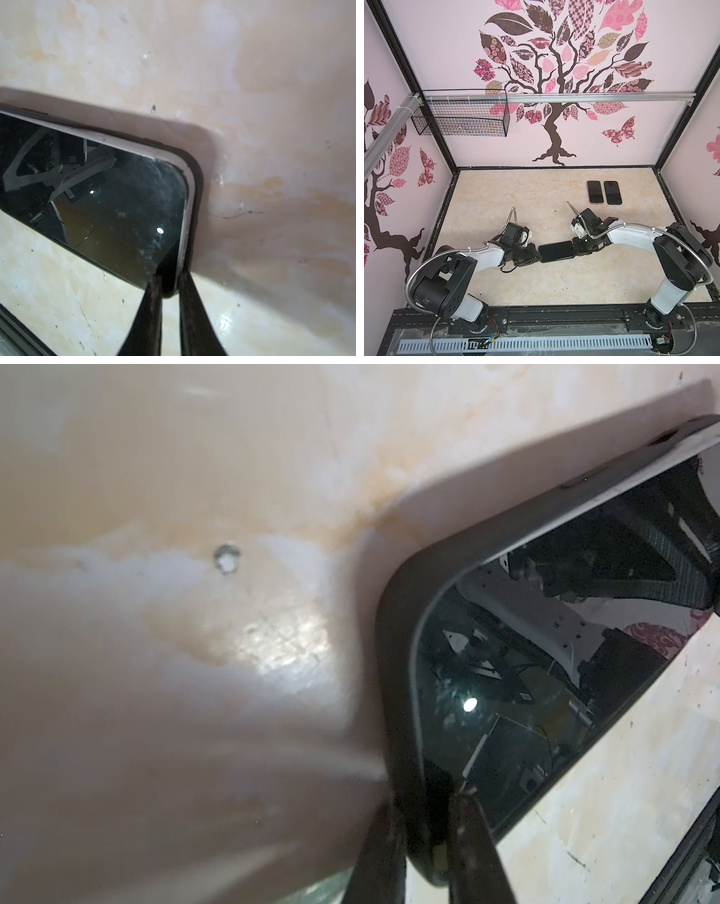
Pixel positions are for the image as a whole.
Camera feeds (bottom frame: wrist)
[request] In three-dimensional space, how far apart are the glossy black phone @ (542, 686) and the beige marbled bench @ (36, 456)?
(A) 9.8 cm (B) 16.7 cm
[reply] A
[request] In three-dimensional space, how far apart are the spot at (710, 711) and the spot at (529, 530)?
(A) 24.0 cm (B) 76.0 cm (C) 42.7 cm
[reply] A
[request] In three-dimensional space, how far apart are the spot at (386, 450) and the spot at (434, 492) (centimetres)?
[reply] 1.3 cm
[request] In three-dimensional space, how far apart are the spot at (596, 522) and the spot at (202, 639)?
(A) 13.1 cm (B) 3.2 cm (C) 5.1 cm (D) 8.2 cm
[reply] D
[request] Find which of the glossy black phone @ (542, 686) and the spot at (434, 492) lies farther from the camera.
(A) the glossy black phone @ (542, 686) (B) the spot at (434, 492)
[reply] A
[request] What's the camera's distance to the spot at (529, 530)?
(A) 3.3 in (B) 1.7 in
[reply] A
